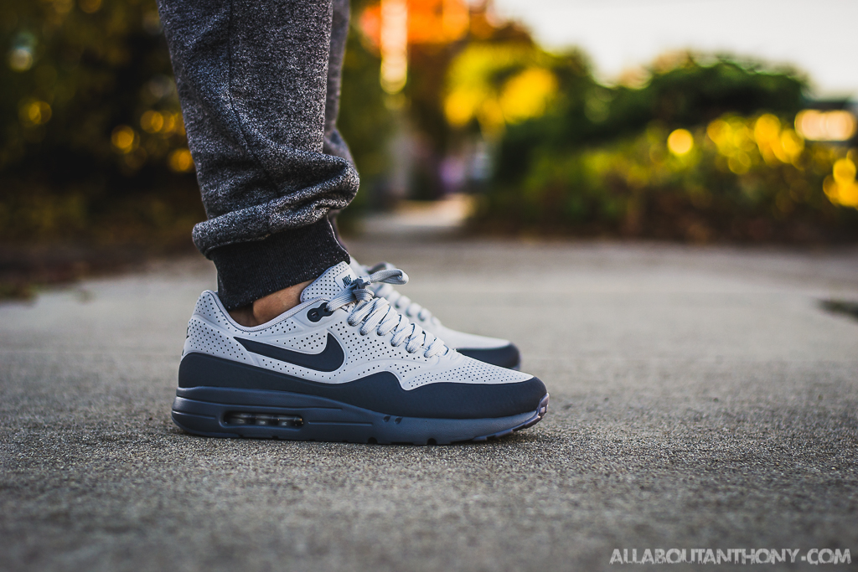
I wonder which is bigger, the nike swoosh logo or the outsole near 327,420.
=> outsole
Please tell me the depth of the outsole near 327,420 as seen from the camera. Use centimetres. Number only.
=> 71.6
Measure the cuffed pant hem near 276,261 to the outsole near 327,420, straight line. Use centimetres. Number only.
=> 13.5
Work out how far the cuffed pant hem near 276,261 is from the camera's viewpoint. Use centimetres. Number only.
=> 73.1
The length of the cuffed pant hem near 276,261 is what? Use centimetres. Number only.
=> 10.4
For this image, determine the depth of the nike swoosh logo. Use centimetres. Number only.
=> 72.8
